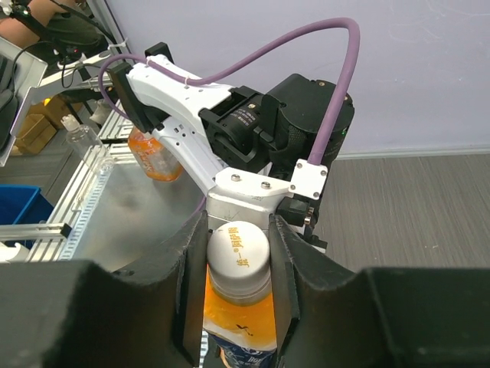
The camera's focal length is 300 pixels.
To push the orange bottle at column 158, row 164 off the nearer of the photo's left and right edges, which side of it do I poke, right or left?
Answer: Right
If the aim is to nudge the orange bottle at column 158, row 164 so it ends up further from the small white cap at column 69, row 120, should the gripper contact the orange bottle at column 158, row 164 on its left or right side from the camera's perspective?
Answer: Left
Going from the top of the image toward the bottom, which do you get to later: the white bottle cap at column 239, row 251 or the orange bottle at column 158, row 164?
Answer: The white bottle cap
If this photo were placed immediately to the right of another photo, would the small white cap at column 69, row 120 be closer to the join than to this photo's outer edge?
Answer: Yes
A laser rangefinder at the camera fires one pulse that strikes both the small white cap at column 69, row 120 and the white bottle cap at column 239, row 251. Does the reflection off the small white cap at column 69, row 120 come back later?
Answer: Yes
